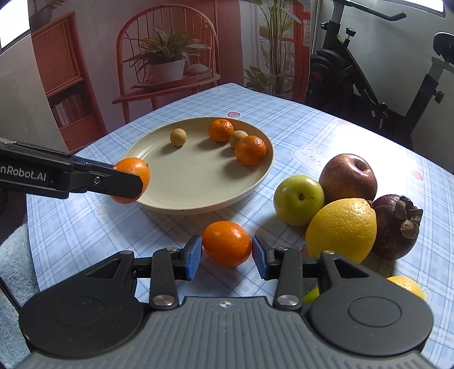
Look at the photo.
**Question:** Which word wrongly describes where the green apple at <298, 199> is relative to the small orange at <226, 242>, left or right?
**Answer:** Left

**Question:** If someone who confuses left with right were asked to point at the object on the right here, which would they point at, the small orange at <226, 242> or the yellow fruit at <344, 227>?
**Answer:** The small orange

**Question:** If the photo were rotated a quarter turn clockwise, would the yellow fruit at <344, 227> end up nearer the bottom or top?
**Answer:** Bottom

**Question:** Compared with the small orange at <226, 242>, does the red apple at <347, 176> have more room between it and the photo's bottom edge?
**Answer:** Yes

